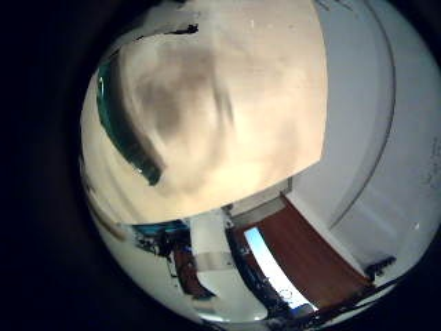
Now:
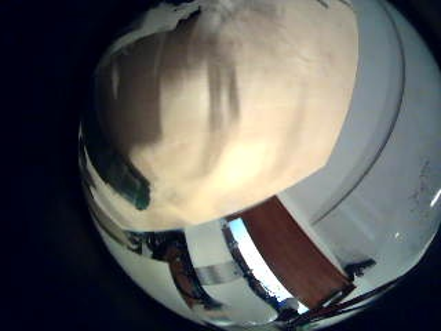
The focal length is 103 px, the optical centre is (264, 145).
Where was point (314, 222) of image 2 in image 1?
[331, 226]
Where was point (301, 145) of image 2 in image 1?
[276, 138]
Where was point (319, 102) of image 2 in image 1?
[282, 99]
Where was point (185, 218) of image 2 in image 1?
[187, 204]
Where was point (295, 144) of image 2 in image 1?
[269, 137]
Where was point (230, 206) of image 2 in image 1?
[223, 194]
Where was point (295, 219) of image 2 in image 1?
[311, 225]
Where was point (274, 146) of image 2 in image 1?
[248, 140]
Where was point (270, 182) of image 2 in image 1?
[255, 173]
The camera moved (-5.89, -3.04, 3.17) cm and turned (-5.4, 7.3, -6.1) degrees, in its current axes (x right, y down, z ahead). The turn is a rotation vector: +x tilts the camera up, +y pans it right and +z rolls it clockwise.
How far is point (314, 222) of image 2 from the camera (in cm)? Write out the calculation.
In image 1: (331, 226)
Lens distortion: too large to triangulate
Depth by eye ≈ 100.1 cm
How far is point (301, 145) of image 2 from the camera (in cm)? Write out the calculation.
In image 1: (276, 138)
Lens distortion: small
With the camera's turn undone = (276, 138) rotated by (5.4, -7.3, 6.1) degrees = (264, 129)
Shift in x = 264 − 301 = -37 px
Pixels from centre = 264 − 264 = 0 px
Depth = (focal length × move right − pixels from centre × move ahead) / shift = (103 × (-5.89) − 0 × 3.17) / (-37) = (-606.67 − 0) / (-37) = -606.67 / (-37) = 16.4 cm
